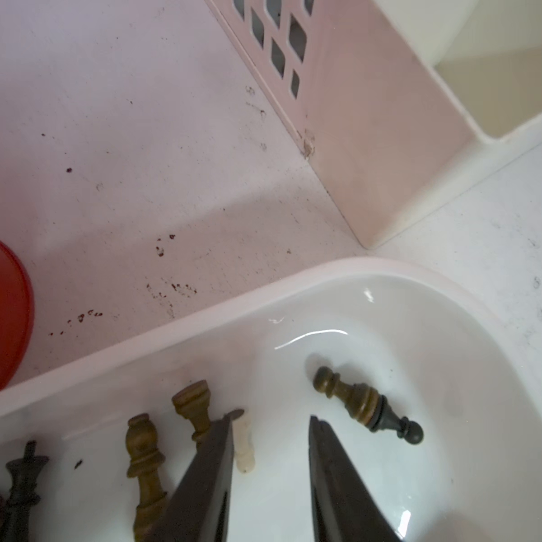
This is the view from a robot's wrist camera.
Q1. Nudge the brass bishop at (143, 460) a little rightward in the picture: are the brass pawn at (363, 406) and the brass bishop at (143, 460) then closer together or further apart?
Options: further apart | closer together
A1. closer together

Q2. Would pulling the brass bishop at (143, 460) toward the brass pawn at (363, 406) mean dragging it to the left in the image?
Options: yes | no
A2. no

